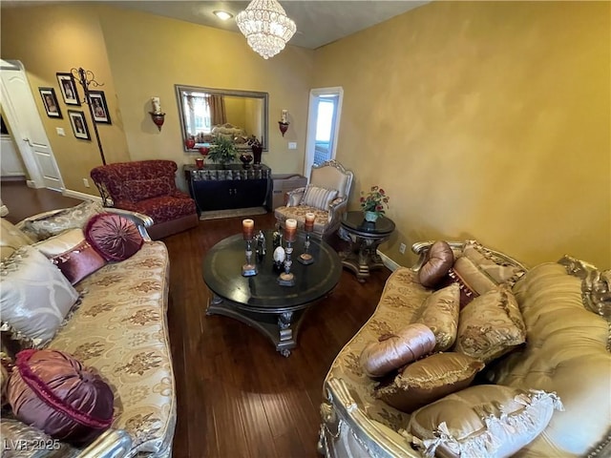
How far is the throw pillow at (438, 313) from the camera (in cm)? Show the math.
Edges: (442, 288), (437, 351)
Real span ≈ 32.8 cm
Span in pixels = sqrt((442 - 437)^2 + (351 - 288)^2) = 63 px
Focal length ≈ 260 px
Distance = focal length * real span / span in pixels = 260 * 32.8 / 63 = 135.4 cm
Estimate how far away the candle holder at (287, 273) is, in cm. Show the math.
Edges: (287, 241), (287, 286)
Real span ≈ 33.3 cm
Span in pixels = 286 - 241 = 45 px
Distance = focal length * real span / span in pixels = 260 * 33.3 / 45 = 192.4 cm
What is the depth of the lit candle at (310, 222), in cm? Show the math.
Edges: (311, 212), (307, 231)
Real span ≈ 16.7 cm
Span in pixels = sqrt((311 - 307)^2 + (231 - 212)^2) = 19 px
Distance = focal length * real span / span in pixels = 260 * 16.7 / 19 = 228.5 cm
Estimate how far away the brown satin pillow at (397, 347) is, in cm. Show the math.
Edges: (360, 367), (433, 331)
Real span ≈ 34.6 cm
Span in pixels = sqrt((433 - 360)^2 + (367 - 331)^2) = 81 px
Distance = focal length * real span / span in pixels = 260 * 34.6 / 81 = 111.1 cm
